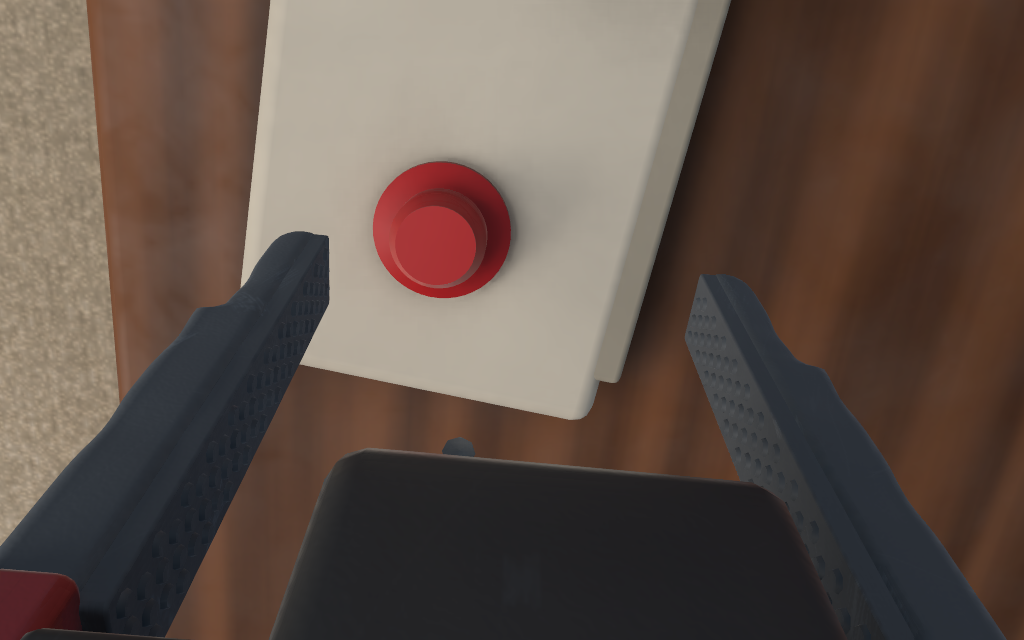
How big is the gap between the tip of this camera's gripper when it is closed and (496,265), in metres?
0.097

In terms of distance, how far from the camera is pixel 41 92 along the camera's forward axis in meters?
1.046

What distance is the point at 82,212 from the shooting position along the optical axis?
1.102 metres

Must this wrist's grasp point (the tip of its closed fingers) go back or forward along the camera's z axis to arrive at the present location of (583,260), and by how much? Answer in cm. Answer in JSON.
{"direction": "forward", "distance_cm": 9.9}

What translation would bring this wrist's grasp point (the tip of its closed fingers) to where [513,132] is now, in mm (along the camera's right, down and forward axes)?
(0, -56, 85)

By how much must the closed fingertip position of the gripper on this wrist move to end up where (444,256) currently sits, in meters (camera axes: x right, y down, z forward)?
(-0.022, -0.013, 0.075)

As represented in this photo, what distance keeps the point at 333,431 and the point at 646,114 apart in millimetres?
195

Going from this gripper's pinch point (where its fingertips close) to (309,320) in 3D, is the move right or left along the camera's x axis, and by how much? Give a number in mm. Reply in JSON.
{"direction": "left", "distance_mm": 40}

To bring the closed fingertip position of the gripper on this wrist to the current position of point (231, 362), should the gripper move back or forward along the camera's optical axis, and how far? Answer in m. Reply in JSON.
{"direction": "back", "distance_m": 0.053}

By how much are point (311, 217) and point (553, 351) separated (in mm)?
99

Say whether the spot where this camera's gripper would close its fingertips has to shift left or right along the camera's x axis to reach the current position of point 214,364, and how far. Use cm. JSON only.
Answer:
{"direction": "left", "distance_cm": 4.5}

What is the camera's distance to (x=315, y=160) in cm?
25.7

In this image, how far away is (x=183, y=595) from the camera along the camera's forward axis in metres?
0.096

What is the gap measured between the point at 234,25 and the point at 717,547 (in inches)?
11.59

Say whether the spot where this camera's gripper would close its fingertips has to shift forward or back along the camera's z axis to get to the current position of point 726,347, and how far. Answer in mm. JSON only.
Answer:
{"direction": "back", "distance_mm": 25}

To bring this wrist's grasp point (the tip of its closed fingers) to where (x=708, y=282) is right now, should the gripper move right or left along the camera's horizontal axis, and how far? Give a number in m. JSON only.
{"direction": "right", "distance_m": 0.042}

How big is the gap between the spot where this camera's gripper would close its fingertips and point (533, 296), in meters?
0.104

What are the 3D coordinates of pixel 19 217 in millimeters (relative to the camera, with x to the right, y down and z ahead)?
(-723, -150, 1105)

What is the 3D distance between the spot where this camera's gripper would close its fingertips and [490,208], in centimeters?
9.3

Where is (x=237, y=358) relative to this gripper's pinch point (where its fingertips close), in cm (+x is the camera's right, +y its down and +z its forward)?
(-4.3, 1.3, -5.2)
